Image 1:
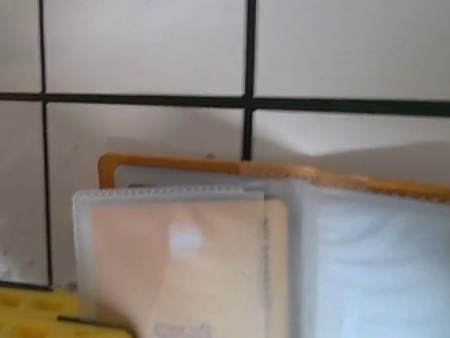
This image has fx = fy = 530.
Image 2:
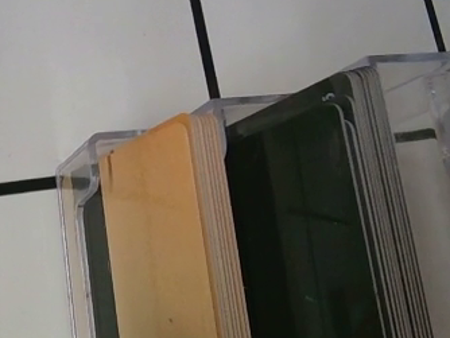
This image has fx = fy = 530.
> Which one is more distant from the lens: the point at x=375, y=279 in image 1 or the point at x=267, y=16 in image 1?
the point at x=267, y=16 in image 1
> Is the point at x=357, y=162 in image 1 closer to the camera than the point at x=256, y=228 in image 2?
no
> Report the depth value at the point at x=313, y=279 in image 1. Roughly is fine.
approximately 0.14 metres
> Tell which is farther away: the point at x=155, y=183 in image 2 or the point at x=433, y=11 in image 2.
the point at x=433, y=11 in image 2
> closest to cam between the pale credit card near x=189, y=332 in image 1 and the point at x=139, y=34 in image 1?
the pale credit card near x=189, y=332 in image 1
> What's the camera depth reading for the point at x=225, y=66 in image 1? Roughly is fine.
approximately 0.16 metres
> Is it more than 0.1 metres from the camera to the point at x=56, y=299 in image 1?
yes
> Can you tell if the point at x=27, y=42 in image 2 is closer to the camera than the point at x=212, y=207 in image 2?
no
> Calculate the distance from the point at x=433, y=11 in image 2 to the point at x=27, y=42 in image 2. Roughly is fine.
approximately 0.16 metres
